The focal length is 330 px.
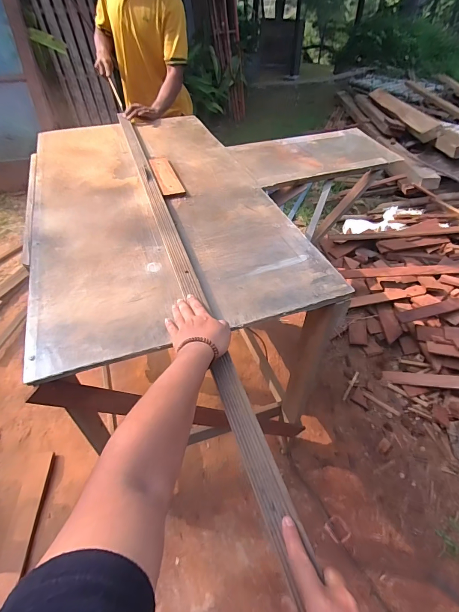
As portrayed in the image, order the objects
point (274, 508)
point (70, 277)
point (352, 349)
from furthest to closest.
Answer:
point (352, 349) → point (70, 277) → point (274, 508)

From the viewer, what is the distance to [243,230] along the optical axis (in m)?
0.874

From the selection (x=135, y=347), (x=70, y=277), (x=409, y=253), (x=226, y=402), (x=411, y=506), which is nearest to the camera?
(x=226, y=402)

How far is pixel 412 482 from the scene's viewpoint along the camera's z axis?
1304 mm

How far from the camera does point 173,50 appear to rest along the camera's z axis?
1674mm

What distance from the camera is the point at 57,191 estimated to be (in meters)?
1.049

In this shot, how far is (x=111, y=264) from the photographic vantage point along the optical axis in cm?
77.9

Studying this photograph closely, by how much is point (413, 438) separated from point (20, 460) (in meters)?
1.644

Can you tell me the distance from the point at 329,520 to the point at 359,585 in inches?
7.68

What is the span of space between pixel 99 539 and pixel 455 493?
1.536 meters

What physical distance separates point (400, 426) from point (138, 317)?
4.305 feet

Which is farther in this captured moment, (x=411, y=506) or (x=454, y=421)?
(x=454, y=421)

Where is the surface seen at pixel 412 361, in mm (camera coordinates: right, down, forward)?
(904, 273, 1614)

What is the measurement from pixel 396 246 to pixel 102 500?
2.322 meters

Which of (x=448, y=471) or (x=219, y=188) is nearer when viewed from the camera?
(x=219, y=188)

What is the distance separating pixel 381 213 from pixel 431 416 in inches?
64.31

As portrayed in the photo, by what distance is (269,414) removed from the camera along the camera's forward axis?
48.52 inches

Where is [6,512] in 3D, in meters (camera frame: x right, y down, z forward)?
(-0.842, 0.781, 1.237)

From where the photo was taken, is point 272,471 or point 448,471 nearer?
point 272,471

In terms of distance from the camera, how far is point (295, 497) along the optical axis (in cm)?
129.5

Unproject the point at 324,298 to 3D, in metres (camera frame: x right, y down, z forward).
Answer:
(0.200, -0.017, 0.688)

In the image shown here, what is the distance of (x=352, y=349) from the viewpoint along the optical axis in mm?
1742

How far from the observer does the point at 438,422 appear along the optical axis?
4.710 feet
